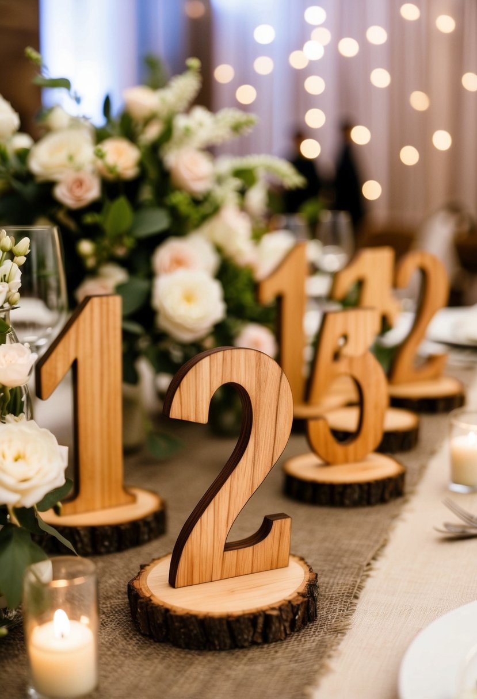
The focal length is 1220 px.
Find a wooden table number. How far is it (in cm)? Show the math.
Location: (201, 550)
Endpoints: (218, 649), (243, 349)
Span in the image = √((243 - 218)² + (649 - 349)²) = 301 px
Physical span ≈ 19.5 cm
Depth = focal length × physical span / span in the image = 1220 × 19.5 / 301 = 79.0 cm
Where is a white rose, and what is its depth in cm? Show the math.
Location: (187, 304)
Endpoints: (155, 279), (214, 323)
Span in the image = √((214 - 155)² + (323 - 279)²) = 74 px
Physical span ≈ 6.7 cm
Depth = focal length × physical span / span in the image = 1220 × 6.7 / 74 = 110.5 cm
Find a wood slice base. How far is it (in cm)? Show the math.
Location: (224, 607)
Endpoints: (130, 609), (317, 602)
Span in the image = √((317 - 130)² + (609 - 602)²) = 187 px
Physical span ≈ 11.7 cm
Depth = focal length × physical span / span in the image = 1220 × 11.7 / 187 = 76.3 cm
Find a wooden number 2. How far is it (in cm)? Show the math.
Location: (237, 471)
Endpoints: (226, 576), (239, 349)
Span in the image = √((239 - 226)² + (576 - 349)²) = 227 px
Physical span ≈ 15.0 cm
Depth = focal length × physical span / span in the image = 1220 × 15.0 / 227 = 80.6 cm
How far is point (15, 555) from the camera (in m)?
0.73
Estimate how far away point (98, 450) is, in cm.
93.7
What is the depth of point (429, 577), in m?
0.84
